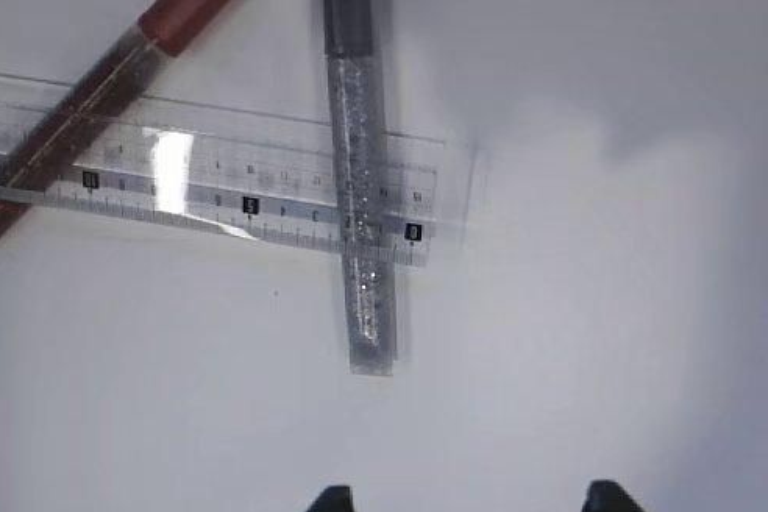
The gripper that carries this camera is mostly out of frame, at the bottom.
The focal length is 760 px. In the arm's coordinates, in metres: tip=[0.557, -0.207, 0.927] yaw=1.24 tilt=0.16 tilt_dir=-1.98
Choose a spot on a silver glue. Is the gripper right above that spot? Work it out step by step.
Silver glue: at (356, 188)
Spot straight below the gripper: (523, 260)
Error right in the picture ≈ -0.049 m
Error up in the picture ≈ 0.023 m
Picture right, in the arm's axes = (cos(yaw), sin(yaw)) = (cos(1.24), sin(1.24)) = (0.325, 0.946)
Picture up, in the arm's axes = (-sin(yaw), cos(yaw)) = (-0.946, 0.325)
Move = error right · picture right + error up · picture up = -0.049 · (0.325, 0.946) + 0.023 · (-0.946, 0.325) = (-0.038, -0.039) m
Goal = tip + move = (0.557, -0.207) + (-0.038, -0.039) = (0.519, -0.246) m
Distance to move = √((-0.038)² + (-0.039)²) = 0.054 m
Lined up (within 0.02 m)? 0.054 ≥ 0.02, so no
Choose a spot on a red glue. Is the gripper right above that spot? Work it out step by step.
Red glue: at (78, 117)
Spot straight below the gripper: (523, 260)
Error right in the picture ≈ -0.134 m
Error up in the picture ≈ 0.041 m
Picture right, in the arm's axes = (cos(yaw), sin(yaw)) = (cos(1.24), sin(1.24)) = (0.325, 0.946)
Picture up, in the arm's axes = (-sin(yaw), cos(yaw)) = (-0.946, 0.325)
Move = error right · picture right + error up · picture up = -0.134 · (0.325, 0.946) + 0.041 · (-0.946, 0.325) = (-0.082, -0.113) m
Goal = tip + move = (0.557, -0.207) + (-0.082, -0.113) = (0.475, -0.320) m
Distance to move = √((-0.082)² + (-0.113)²) = 0.140 m
Lined up (within 0.02 m)? 0.140 ≥ 0.02, so no
